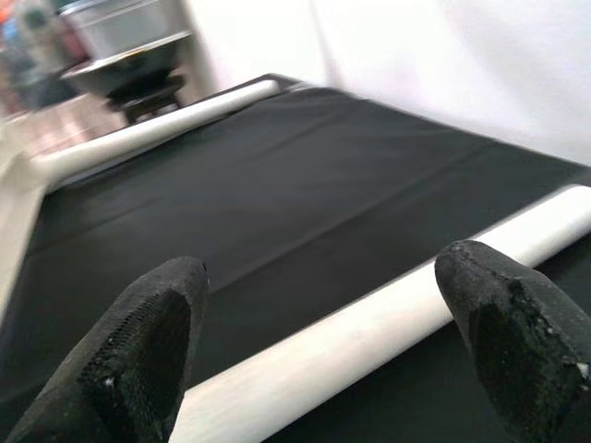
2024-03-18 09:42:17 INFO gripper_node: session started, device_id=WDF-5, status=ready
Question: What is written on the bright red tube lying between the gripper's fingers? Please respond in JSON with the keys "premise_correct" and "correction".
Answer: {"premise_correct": false, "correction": "The tube between the gripper's fingers is white, not red, and no writing is visible on it."}

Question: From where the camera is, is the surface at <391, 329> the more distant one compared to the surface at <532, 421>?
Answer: yes

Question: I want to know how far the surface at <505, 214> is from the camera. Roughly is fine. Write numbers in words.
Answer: twelve inches

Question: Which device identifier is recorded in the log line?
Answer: The recorded device identifier is WDF-5.

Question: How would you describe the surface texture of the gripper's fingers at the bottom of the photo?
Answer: The fingers have a rough, finely textured surface resembling woven fabric or grip tape.

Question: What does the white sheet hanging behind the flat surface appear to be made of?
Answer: Fabric or plastic sheeting

